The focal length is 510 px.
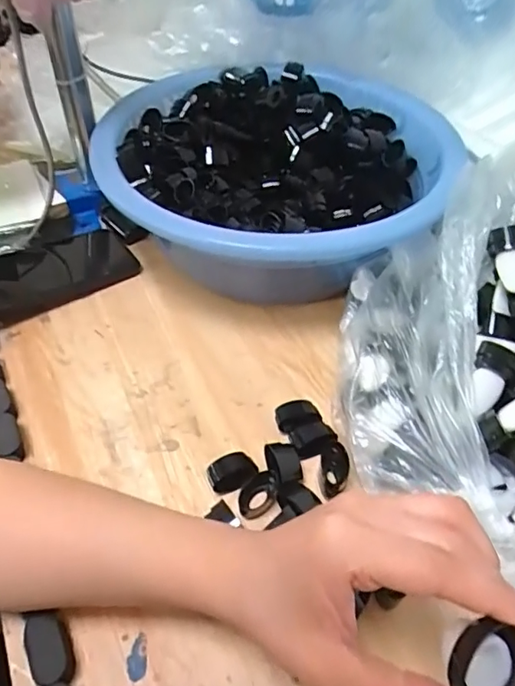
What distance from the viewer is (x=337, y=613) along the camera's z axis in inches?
7.87

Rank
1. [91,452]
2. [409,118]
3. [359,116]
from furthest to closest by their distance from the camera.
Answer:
[359,116]
[409,118]
[91,452]

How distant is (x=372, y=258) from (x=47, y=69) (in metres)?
0.506

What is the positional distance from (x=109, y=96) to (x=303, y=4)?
0.932 feet

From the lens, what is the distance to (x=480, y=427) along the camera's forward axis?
0.334 meters

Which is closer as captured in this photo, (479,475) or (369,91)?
(479,475)

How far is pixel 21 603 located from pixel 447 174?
1.524ft

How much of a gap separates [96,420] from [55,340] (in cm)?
10.5

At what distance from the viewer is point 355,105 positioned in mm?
654

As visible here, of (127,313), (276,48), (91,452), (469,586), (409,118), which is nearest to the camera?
(469,586)

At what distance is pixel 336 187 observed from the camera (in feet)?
1.798

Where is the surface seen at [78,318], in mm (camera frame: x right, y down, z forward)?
(-169, -23, 485)

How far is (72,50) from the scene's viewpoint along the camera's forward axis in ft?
1.518

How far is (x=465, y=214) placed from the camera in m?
0.398

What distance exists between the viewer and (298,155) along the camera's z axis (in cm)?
58.8

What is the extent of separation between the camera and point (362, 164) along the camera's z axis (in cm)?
55.1

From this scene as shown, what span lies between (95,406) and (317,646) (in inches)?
10.41

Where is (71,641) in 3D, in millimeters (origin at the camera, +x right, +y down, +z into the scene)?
(-108, 174, 299)

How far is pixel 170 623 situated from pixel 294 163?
480 millimetres

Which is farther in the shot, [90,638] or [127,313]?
[127,313]

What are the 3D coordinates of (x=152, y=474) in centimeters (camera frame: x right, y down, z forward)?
(-7.6, 9.5, 37.0)

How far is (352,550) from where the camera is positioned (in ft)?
0.638

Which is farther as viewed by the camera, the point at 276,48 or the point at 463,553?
the point at 276,48
